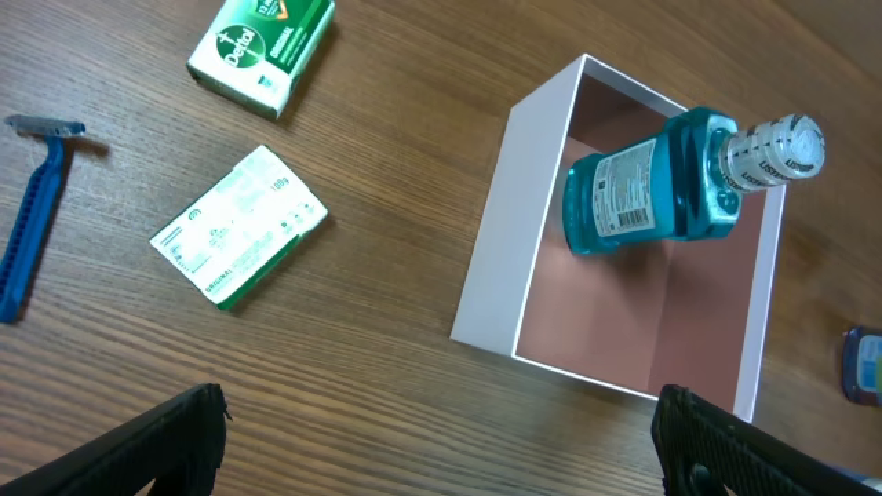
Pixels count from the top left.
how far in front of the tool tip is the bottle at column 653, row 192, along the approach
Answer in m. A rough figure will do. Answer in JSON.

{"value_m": 0.19}

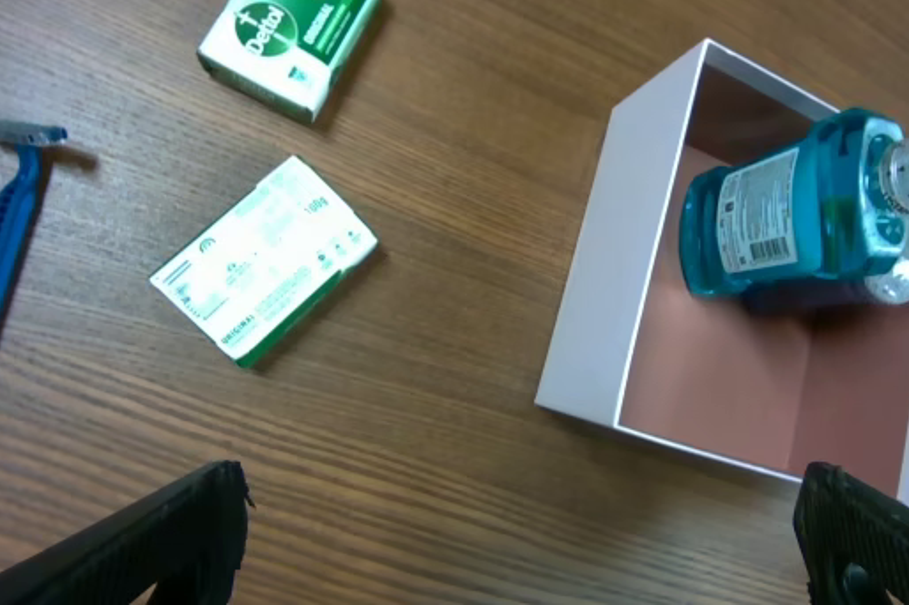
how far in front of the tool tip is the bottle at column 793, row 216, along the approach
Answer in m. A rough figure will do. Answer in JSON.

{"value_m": 0.19}

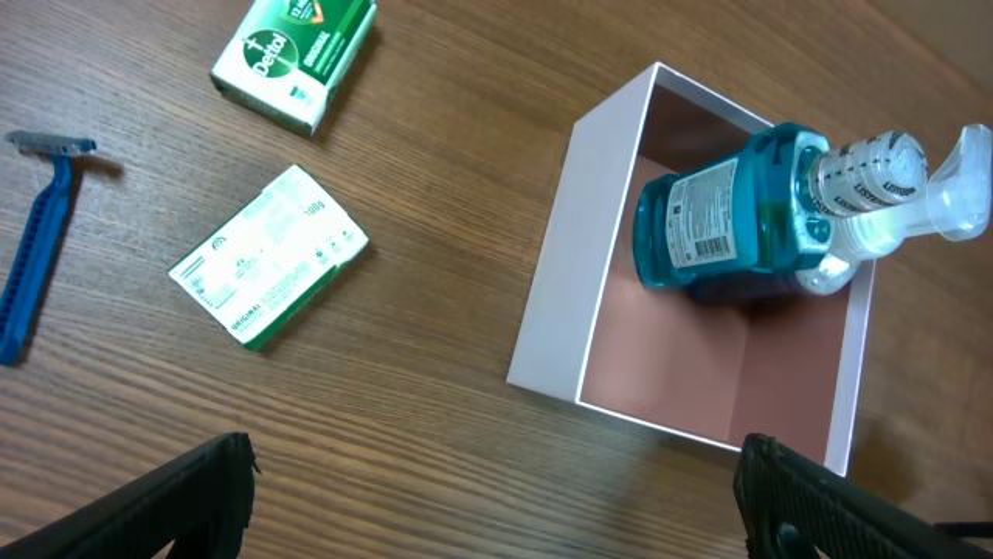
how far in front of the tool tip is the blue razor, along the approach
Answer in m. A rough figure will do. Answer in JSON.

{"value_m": 0.17}

